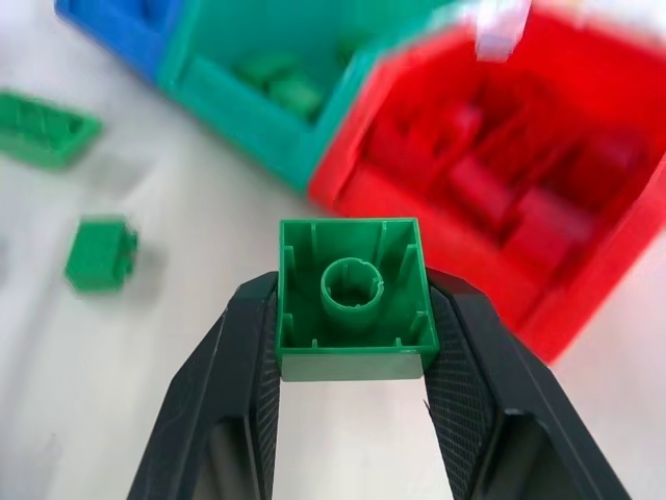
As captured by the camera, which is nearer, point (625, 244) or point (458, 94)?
point (625, 244)

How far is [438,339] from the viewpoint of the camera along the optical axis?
7.9cm

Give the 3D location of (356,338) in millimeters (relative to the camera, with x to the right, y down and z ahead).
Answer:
(6, 20, 92)

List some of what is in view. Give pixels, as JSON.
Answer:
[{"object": "small green brick", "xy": [354, 303]}]

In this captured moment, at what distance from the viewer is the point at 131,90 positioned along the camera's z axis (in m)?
0.279

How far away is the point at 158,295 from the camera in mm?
188

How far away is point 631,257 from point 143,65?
25.9 centimetres

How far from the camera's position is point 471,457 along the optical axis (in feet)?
0.207

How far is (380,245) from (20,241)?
0.622 ft

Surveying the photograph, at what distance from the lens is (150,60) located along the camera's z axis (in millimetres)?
235

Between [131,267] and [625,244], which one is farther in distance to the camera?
[131,267]

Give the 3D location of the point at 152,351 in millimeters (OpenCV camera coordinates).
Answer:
(-74, 43, 172)

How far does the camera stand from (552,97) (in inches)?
9.63

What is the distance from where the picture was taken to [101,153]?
239 millimetres

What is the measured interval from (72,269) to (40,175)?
88 millimetres

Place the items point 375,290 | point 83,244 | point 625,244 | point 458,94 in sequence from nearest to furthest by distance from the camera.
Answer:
1. point 375,290
2. point 625,244
3. point 83,244
4. point 458,94

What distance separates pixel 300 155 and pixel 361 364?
13.0 centimetres

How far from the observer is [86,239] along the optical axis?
0.589 ft
